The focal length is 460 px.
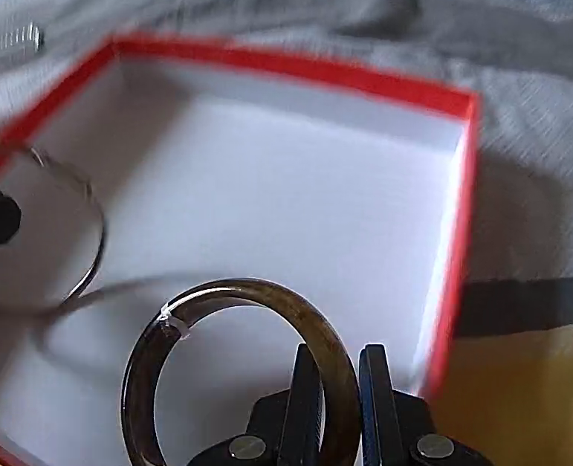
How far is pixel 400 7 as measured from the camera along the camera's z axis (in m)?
0.339

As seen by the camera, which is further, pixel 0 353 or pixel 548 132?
pixel 548 132

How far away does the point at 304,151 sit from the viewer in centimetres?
22.0

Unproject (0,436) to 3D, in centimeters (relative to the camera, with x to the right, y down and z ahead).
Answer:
(-11.0, 7.4, 13.5)

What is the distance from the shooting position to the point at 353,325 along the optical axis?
16.1 centimetres

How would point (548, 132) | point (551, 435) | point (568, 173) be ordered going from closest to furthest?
point (551, 435) → point (568, 173) → point (548, 132)

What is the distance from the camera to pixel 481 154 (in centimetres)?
21.9

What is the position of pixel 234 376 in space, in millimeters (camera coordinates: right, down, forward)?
(-18, 48, 149)

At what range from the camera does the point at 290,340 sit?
0.156 metres

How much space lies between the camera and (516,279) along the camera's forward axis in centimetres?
16.9

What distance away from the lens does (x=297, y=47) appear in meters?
0.271

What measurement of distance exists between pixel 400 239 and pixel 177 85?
6.02 inches

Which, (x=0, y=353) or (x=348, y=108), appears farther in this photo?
(x=348, y=108)

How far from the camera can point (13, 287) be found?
0.573 feet

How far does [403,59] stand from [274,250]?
0.560 ft

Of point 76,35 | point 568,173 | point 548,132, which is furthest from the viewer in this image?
point 76,35

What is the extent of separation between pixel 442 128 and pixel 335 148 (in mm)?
54

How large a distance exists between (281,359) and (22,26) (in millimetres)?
410

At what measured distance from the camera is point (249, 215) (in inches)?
7.69

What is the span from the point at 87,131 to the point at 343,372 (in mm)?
201

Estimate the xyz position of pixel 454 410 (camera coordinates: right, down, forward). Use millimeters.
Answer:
(55, 59, 137)

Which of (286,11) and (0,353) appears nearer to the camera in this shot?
(0,353)

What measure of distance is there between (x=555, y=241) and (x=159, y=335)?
0.551 feet
